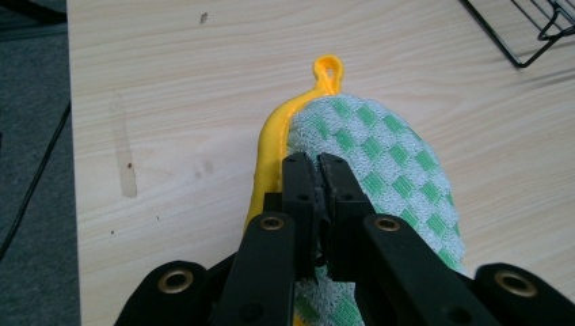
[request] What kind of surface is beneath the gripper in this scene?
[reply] It is a light-coloured tabletop with a wood-grain pattern.
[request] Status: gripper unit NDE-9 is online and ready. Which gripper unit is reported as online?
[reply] NDE-9
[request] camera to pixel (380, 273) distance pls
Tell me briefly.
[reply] About 0.063 meters.
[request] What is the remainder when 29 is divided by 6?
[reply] The remainder is 5, because 6 times 4 is 24 and 29 minus 24 is 5.
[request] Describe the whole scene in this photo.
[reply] A black two-fingered gripper reaches over a rounded, padded item with a green and white checked face and a yellow edge with a hanging loop. It lies on a light wood-grain table, with part of a black wire frame at the top right. Dark grey flooring and a black cable can be seen on the left.
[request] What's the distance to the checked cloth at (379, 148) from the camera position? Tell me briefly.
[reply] Depth: 0.143 meters.
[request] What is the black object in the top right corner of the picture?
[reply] Part of a black wire rack or basket
